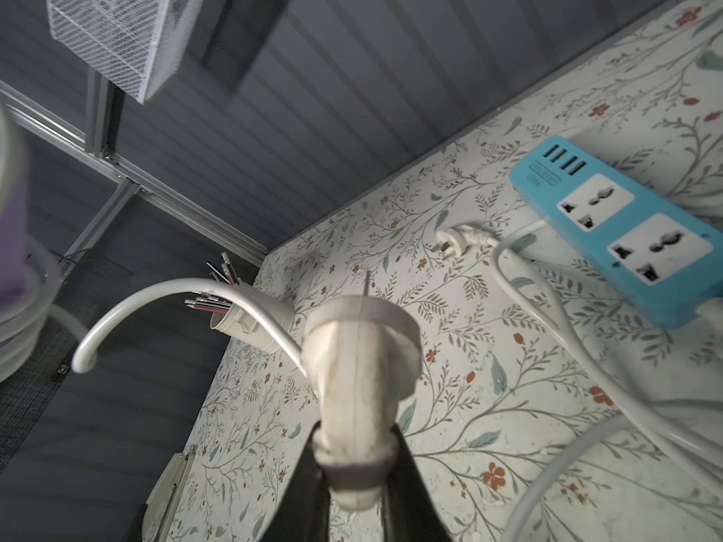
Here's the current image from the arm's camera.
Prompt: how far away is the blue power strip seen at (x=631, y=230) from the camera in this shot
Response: Roughly 191 millimetres

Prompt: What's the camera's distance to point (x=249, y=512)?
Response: Roughly 401 millimetres

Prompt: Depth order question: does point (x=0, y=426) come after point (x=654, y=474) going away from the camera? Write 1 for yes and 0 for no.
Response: 1

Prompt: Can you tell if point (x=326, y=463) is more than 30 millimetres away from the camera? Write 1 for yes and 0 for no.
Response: 1

